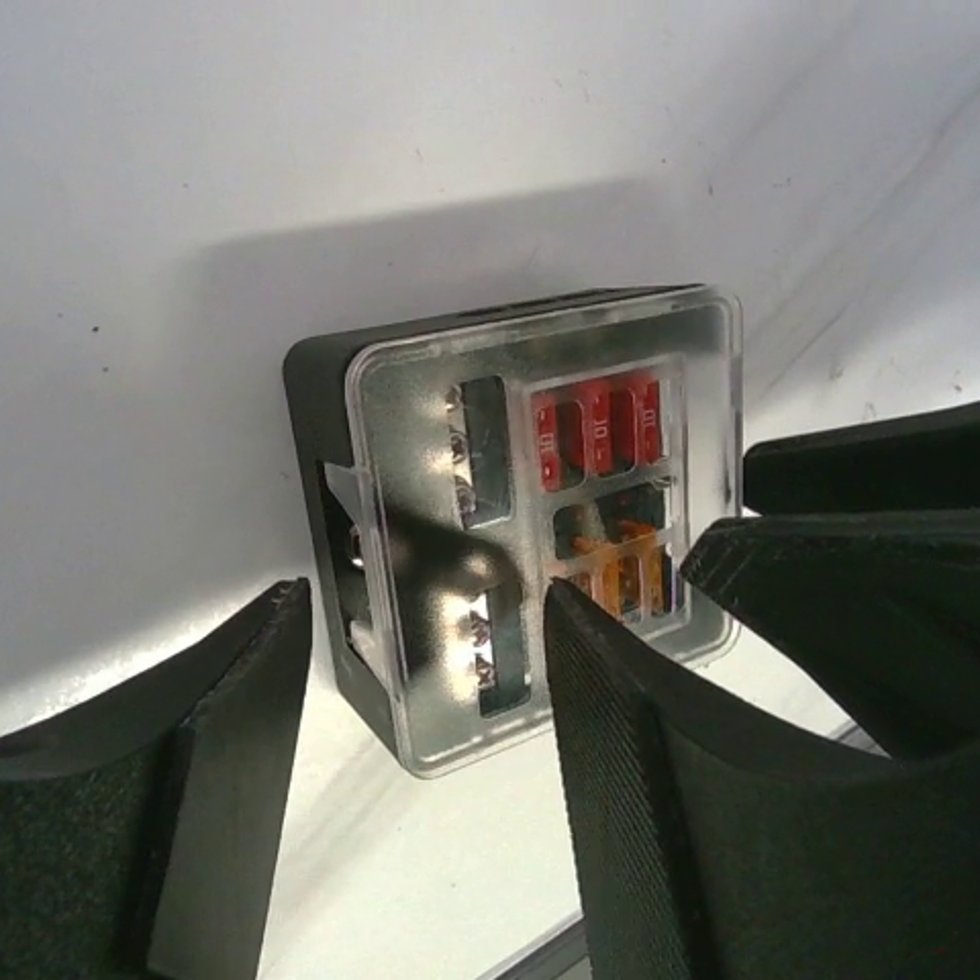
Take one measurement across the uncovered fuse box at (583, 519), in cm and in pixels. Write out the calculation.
True span ≈ 9.3 cm
Edge pixels: (318, 565), (737, 494)
Apparent span = √((737 - 318)² + (565 - 494)²) = 425 px
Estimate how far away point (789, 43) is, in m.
0.20
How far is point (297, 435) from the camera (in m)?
0.16
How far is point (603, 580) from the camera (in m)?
0.17
